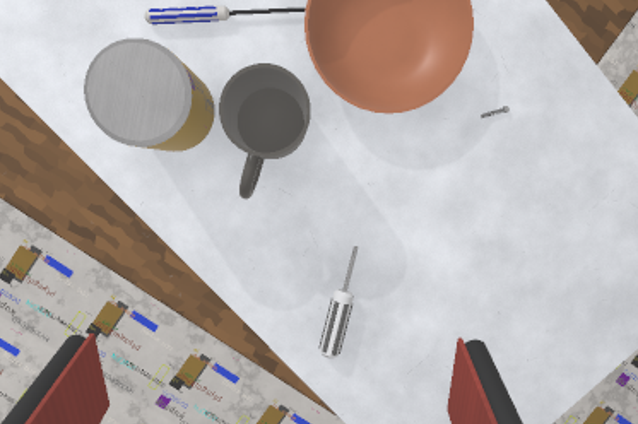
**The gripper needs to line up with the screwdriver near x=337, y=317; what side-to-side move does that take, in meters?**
right: 0.023

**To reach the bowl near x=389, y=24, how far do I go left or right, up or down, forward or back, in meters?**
right: 0.068, up: 0.062, forward: 0.396

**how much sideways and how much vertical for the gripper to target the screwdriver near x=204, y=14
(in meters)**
left: 0.094, up: 0.070

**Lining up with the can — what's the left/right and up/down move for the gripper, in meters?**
left: 0.112, up: 0.020

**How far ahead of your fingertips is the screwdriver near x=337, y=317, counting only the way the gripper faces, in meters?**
0.300

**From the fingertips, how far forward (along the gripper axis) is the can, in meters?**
0.261

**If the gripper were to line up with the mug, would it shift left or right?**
left

